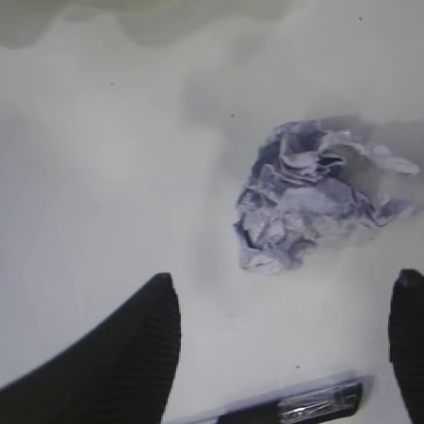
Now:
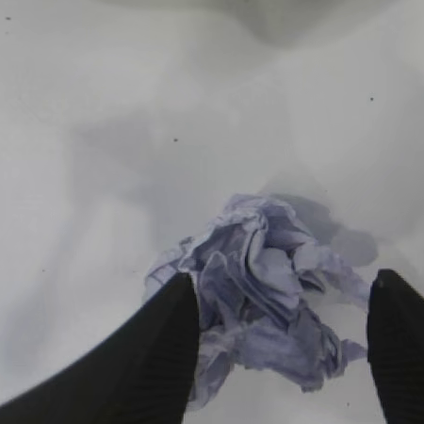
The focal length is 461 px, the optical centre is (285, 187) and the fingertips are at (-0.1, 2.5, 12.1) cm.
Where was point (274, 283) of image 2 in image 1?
[301, 164]
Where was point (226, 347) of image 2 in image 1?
[278, 214]
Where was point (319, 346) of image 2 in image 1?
[351, 196]
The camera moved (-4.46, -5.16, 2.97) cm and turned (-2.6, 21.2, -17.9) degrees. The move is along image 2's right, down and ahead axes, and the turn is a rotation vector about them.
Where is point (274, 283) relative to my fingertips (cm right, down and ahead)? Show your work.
Same point in image 1: (301, 164)
Lens distortion: small
With the camera's turn undone = (301, 164) rotated by (2.6, -21.2, 17.9) degrees = (137, 120)
Shift in y = 120 - 283 = -163 px
Pixels from centre = 120 - 187 = -67 px
Depth = (focal length * move down - pixels from centre * move ahead) / shift = (461 * (-5.16) - (-67) * 2.97) / (-163) = (-2378.76 - (-198.99)) / (-163) = -2179.77 / (-163) = 13.4 cm
Right of the camera = (x - centre x) * depth / focal length = (274 - 285) * 13.4 / 461 = -0.3 cm
Down from the camera = (y - centre y) * depth / focal length = (283 - 187) * 13.4 / 461 = 2.8 cm
Offset = (right, down, depth) - fingertips = (-0.3, 2.8, 13.4) - (-0.1, 2.5, 12.1) = (-0.2, 0.3, 1.3) cm
Would closing now pinch that exact spot? maybe
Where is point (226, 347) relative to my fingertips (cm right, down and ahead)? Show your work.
Same point in image 1: (278, 214)
Lens distortion: small
With the camera's turn undone = (278, 214) rotated by (2.6, -21.2, 17.9) degrees = (96, 163)
Shift in y = 163 - 347 = -184 px
Pixels from centre = 163 - 187 = -24 px
Depth = (focal length * move down - pixels from centre * move ahead) / shift = (461 * (-5.16) - (-24) * 2.97) / (-184) = (-2378.76 - (-71.28)) / (-184) = -2307.48 / (-184) = 12.5 cm
Right of the camera = (x - centre x) * depth / focal length = (226 - 285) * 12.5 / 461 = -1.6 cm
Down from the camera = (y - centre y) * depth / focal length = (347 - 187) * 12.5 / 461 = 4.3 cm
Offset = (right, down, depth) - fingertips = (-1.6, 4.3, 12.5) - (-0.1, 2.5, 12.1) = (-1.5, 1.8, 0.4) cm
Would closing now pinch that exact spot? no
